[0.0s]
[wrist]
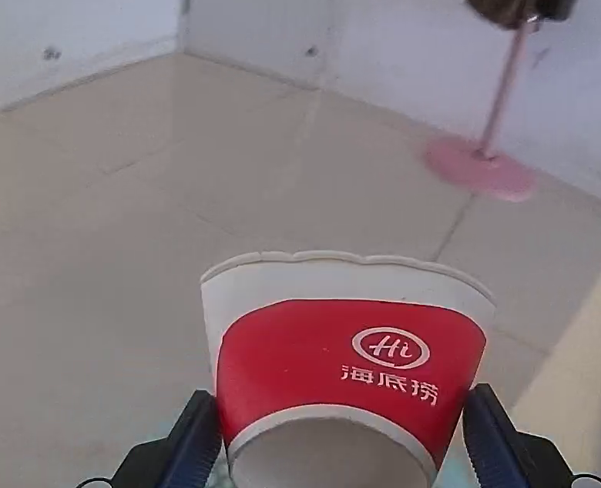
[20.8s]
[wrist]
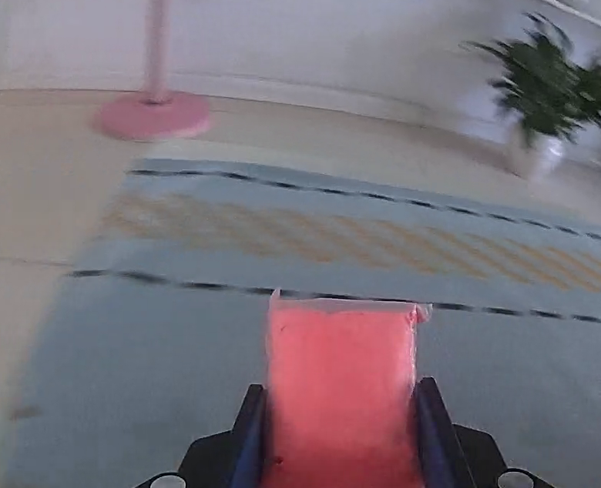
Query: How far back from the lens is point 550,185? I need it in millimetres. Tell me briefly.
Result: Somewhere near 1477 millimetres.
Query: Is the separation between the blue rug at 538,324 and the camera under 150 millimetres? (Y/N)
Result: N
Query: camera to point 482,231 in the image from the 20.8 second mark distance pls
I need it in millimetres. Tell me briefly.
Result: 375 millimetres from the camera.
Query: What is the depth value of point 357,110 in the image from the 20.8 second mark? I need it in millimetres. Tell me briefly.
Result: Looks like 1607 millimetres.
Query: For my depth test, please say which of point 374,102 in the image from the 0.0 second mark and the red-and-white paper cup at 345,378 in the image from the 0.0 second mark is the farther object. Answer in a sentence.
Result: I think point 374,102 in the image from the 0.0 second mark.
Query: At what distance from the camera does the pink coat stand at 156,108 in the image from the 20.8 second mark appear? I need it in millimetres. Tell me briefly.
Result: Around 1351 millimetres.
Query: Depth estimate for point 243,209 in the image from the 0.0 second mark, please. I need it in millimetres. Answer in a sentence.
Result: Point 243,209 in the image from the 0.0 second mark sits about 1074 millimetres away.
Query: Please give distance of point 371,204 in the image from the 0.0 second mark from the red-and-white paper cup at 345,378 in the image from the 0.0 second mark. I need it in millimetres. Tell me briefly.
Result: ~1079 millimetres
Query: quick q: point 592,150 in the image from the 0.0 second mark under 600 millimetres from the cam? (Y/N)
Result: N
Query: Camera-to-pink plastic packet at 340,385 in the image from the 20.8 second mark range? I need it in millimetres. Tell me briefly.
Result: 97 millimetres or so.
